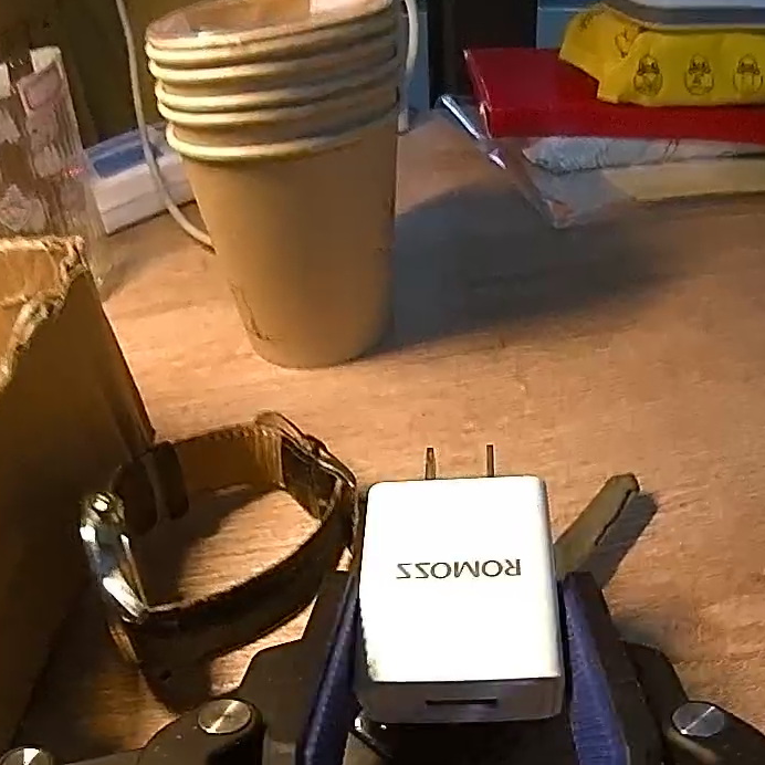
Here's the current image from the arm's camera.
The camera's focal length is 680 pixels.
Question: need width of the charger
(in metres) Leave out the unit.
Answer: 0.033

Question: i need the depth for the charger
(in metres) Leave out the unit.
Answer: 0.110

